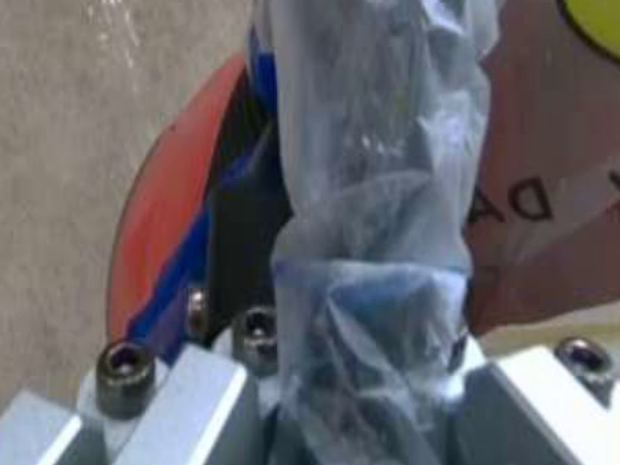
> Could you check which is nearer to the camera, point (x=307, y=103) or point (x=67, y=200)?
Point (x=307, y=103), it seems.
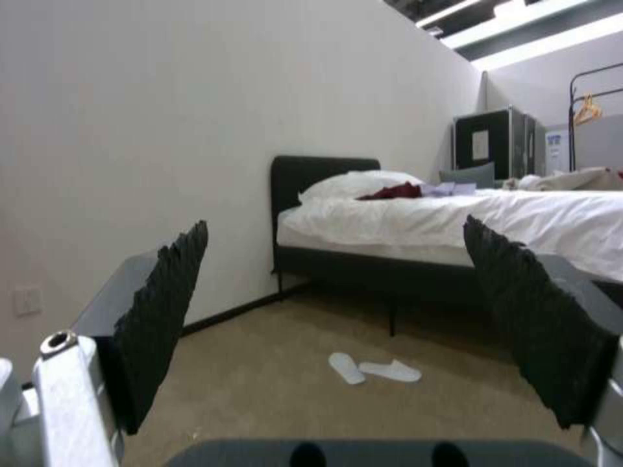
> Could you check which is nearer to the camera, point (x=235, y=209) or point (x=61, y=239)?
Point (x=61, y=239), it seems.
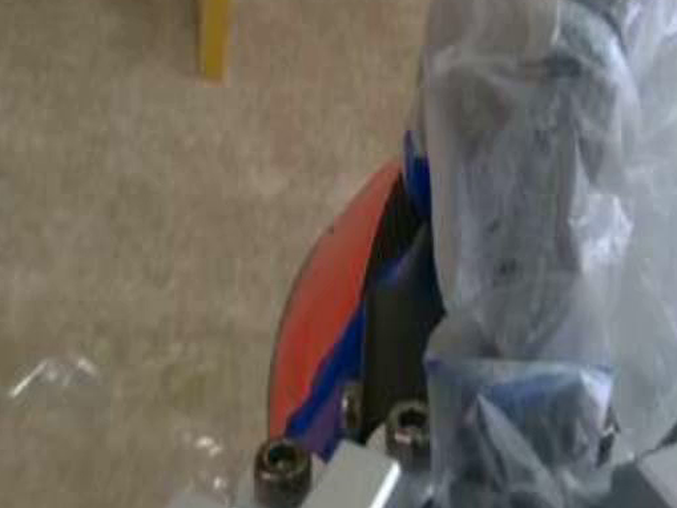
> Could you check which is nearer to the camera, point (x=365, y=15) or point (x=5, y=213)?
Point (x=5, y=213), it seems.
